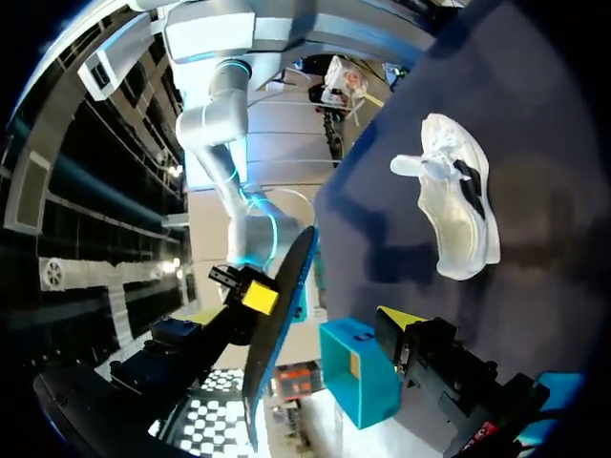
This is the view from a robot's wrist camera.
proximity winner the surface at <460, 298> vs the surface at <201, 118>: the surface at <460, 298>
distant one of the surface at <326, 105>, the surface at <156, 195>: the surface at <156, 195>
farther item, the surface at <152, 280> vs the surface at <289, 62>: the surface at <152, 280>
